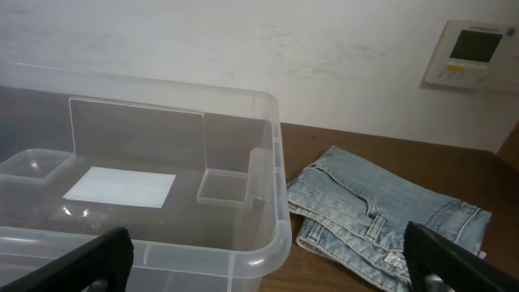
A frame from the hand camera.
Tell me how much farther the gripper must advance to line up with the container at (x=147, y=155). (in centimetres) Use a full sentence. The approach-axis offset between the TCP and the container at (x=147, y=155) is 28.8 centimetres.
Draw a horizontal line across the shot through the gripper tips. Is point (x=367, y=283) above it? No.
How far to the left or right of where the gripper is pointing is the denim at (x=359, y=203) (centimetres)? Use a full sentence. The lateral offset of the denim at (x=359, y=203) from the gripper fingertips is 13.6 centimetres to the right.
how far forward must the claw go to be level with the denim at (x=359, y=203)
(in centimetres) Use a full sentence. Projected onto the approach axis, the distance from the fingertips to the denim at (x=359, y=203) comes to 21.7 centimetres.
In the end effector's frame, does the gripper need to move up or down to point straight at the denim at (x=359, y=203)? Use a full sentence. To aim directly at the denim at (x=359, y=203), the end effector must shift, in its own frame, down.
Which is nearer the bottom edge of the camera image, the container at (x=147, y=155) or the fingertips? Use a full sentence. The fingertips are closer to the bottom edge than the container at (x=147, y=155).
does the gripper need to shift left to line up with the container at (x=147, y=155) yes
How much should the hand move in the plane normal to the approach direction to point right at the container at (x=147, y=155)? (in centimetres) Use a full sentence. The alignment correction needed for the container at (x=147, y=155) in the gripper's own frame is 17.1 centimetres to the left and 11.1 centimetres down.
